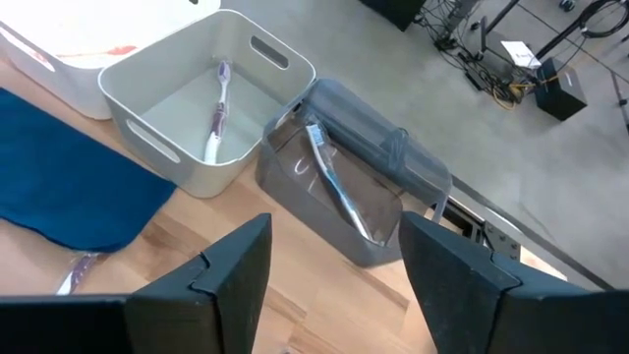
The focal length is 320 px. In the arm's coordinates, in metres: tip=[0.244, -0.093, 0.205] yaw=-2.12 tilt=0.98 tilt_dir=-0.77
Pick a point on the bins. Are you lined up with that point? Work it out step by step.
Bins: at (329, 222)
Spot straight below the gripper: (248, 325)
Gap right in the image ≈ 0.067 m
Gap up in the image ≈ 0.094 m
Image right, in the arm's axes = (cos(yaw), sin(yaw)) = (cos(-2.12), sin(-2.12)) = (-0.522, -0.853)
Image up, in the arm's axes = (-sin(yaw), cos(yaw)) = (0.853, -0.522)
Move = gap right × image right + gap up × image up = 0.067 × (-0.522, -0.853) + 0.094 × (0.853, -0.522) = (0.045, -0.106) m
New position = tip + move = (0.244, -0.093) + (0.045, -0.106) = (0.289, -0.199) m
Distance to move = √(0.045² + (-0.106)²) = 0.115 m
Lined up (within 0.02 m)? 0.115 ≥ 0.02, so no
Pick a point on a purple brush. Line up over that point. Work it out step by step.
Purple brush: at (220, 110)
Spot straight below the gripper: (248, 325)
Gap right in the image ≈ -0.062 m
Gap up in the image ≈ 0.231 m
Image right, in the arm's axes = (cos(yaw), sin(yaw)) = (cos(-2.12), sin(-2.12)) = (-0.522, -0.853)
Image up, in the arm's axes = (-sin(yaw), cos(yaw)) = (0.853, -0.522)
Move = gap right × image right + gap up × image up = -0.062 × (-0.522, -0.853) + 0.231 × (0.853, -0.522) = (0.229, -0.068) m
New position = tip + move = (0.244, -0.093) + (0.229, -0.068) = (0.473, -0.161) m
Distance to move = √(0.229² + (-0.068)²) = 0.239 m
Lined up before the move (within 0.02 m)? 0.239 ≥ 0.02, so no
